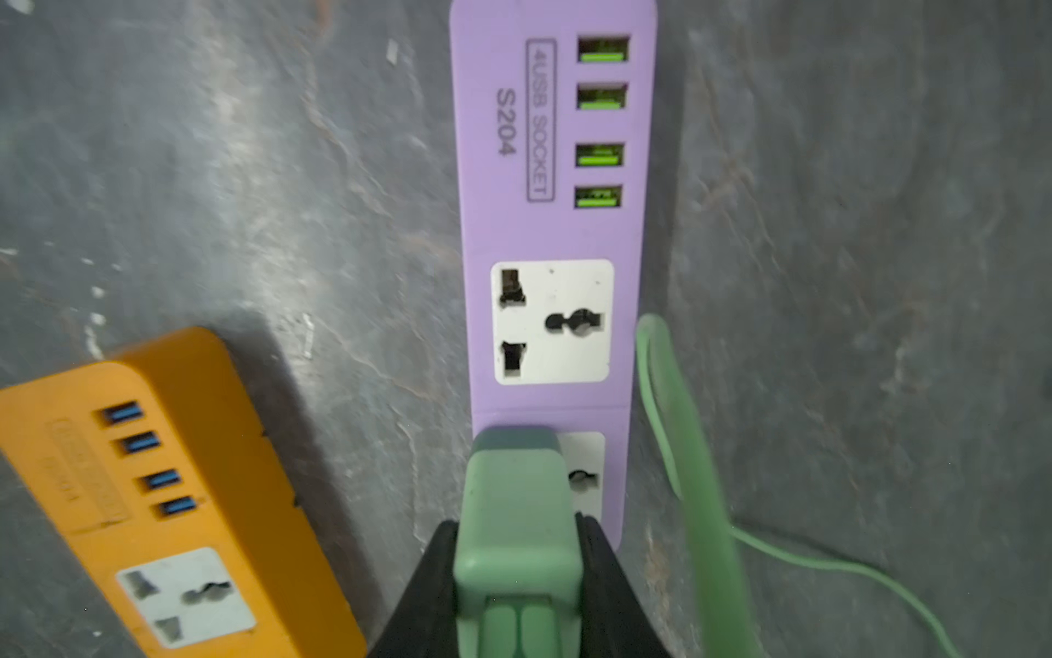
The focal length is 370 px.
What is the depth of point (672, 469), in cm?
15.6
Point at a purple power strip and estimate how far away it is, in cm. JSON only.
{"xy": [520, 131], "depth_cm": 9.0}
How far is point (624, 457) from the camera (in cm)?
11.6
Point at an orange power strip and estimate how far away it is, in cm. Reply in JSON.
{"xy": [137, 446], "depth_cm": 10.9}
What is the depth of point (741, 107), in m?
0.122
